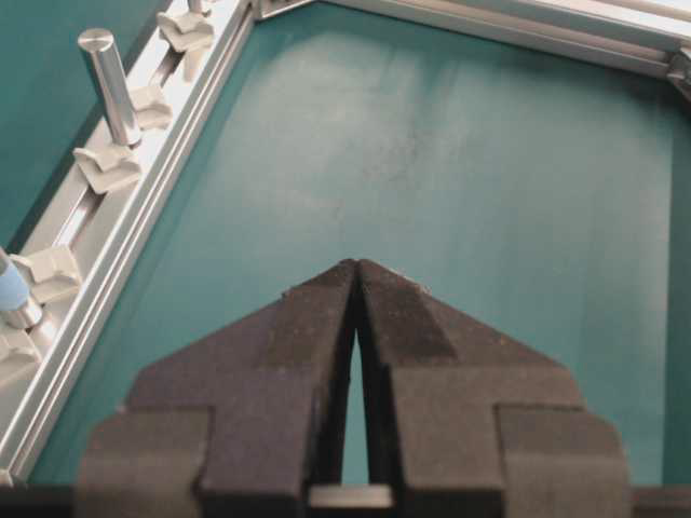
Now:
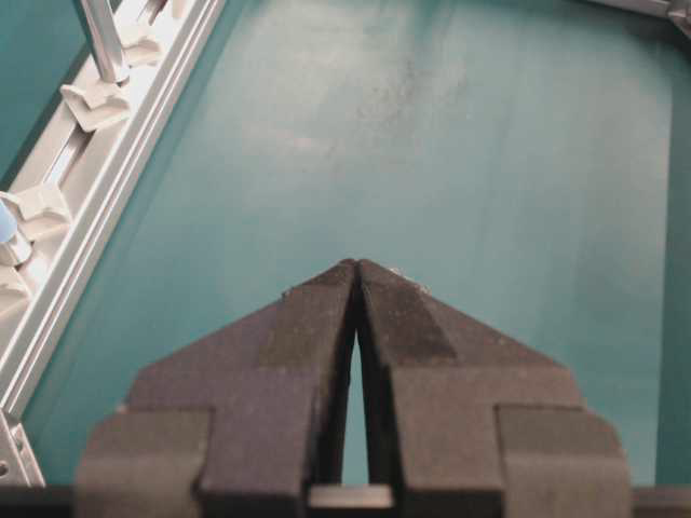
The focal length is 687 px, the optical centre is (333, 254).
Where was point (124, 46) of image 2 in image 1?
[136, 110]
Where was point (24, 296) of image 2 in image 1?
[33, 359]
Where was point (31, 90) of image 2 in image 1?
[44, 149]
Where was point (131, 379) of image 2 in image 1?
hidden
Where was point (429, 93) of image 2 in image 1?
[433, 152]
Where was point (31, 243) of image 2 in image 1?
[42, 305]
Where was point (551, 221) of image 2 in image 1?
[556, 280]
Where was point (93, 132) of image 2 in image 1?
[104, 194]
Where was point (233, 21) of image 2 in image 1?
[242, 82]
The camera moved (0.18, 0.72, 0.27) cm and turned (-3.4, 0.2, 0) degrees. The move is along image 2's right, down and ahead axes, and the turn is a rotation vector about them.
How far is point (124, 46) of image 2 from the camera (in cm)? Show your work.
In image 1: (136, 110)
Lens distortion: small
Corrected for the turn = (136, 110) rotated by (3.4, -0.2, 0) degrees = (131, 67)
Parallax in y = 67 − 46 = 21 px
Pixels from centre = 67 − 254 = -187 px
Depth = (focal length × move down − pixels from centre × move ahead) ÷ parallax = (687 × 0.72 − (-187) × 0.27) ÷ 21 = (494.64 − (-50.49)) ÷ 21 = 545.13 ÷ 21 = 26.0 cm
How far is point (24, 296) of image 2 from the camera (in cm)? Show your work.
In image 1: (33, 359)
Lens distortion: small
Corrected for the turn = (33, 359) rotated by (3.4, -0.2, 0) degrees = (32, 318)
Parallax in y = 318 − 296 = 22 px
Pixels from centre = 318 − 254 = 64 px
Depth = (focal length × move down − pixels from centre × move ahead) ÷ parallax = (687 × 0.72 − 64 × 0.27) ÷ 22 = (494.64 − 17.28) ÷ 22 = 477.36 ÷ 22 = 21.7 cm
